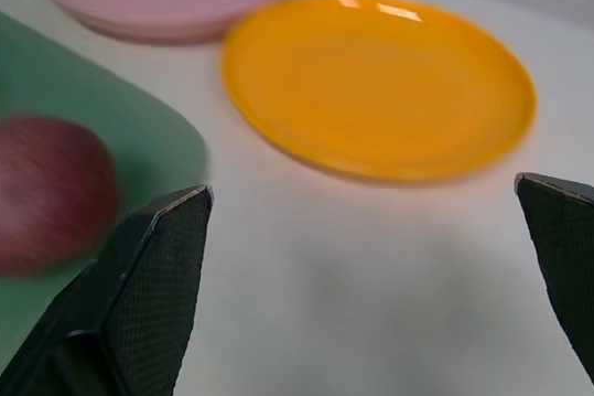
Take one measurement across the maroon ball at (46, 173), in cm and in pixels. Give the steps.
True span ≈ 5.8 cm
Edges: (46, 117), (46, 267)
Span in pixels = 267 - 117 = 150 px
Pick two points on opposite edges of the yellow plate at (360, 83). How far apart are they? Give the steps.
True span ≈ 20.3 cm
Edges: (224, 57), (533, 117)
Span in pixels = √((533 - 224)² + (117 - 57)²) = 315 px
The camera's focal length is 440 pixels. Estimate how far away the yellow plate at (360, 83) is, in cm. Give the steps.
Depth = focal length × true span / span in pixels = 440 × 20.3 / 315 = 28.4 cm
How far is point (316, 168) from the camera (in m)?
0.244
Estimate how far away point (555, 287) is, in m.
0.086
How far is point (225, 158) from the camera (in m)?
0.243
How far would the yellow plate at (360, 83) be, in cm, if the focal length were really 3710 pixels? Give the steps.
Depth = focal length × true span / span in pixels = 3710 × 20.3 / 315 = 239.1 cm
